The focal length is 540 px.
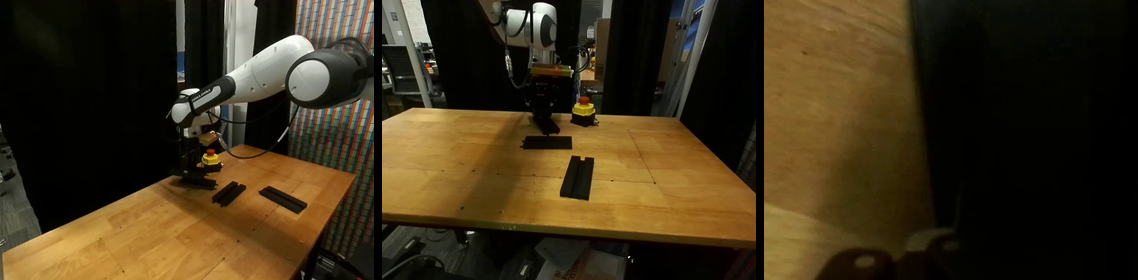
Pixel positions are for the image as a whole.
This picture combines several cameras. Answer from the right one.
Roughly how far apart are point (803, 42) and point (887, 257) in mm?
105

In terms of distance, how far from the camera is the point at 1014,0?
12.1cm

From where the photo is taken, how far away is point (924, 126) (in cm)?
19.4

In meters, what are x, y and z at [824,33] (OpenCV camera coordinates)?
(-0.044, -0.038, 0.194)

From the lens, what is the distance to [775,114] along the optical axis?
0.662ft

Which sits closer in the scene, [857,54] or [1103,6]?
[1103,6]

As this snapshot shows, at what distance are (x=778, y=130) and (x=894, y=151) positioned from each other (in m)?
0.04

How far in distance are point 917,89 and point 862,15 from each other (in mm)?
33

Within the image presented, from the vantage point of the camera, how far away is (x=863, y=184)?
0.21 metres

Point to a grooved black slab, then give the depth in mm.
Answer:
(1106,112), 136 mm

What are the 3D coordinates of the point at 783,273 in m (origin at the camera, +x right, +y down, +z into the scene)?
(-0.067, 0.054, 0.221)

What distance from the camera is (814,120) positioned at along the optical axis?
0.20 meters

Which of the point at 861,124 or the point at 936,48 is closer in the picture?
the point at 936,48

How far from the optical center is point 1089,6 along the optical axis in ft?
0.40

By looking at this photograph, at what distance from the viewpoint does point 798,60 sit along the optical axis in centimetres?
19.6

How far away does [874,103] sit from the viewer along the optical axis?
0.20m

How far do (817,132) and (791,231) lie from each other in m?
0.04

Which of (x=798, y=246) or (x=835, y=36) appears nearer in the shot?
(x=835, y=36)
